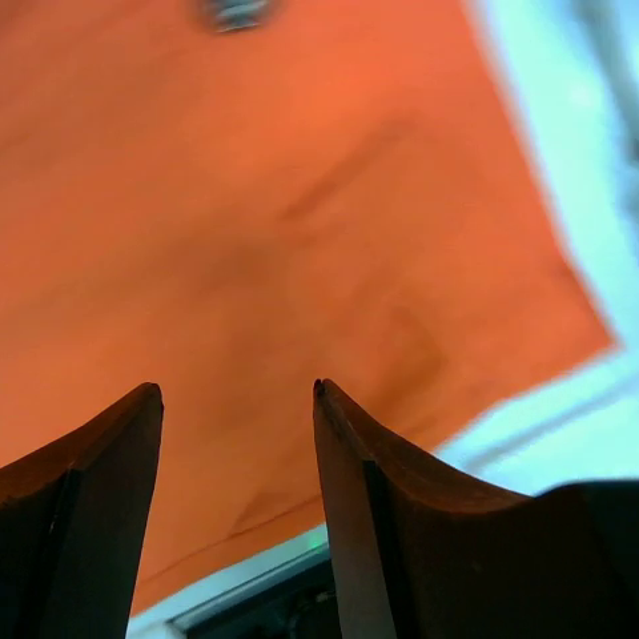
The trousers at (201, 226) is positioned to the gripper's left.
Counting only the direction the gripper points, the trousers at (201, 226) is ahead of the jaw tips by 0.078 m.
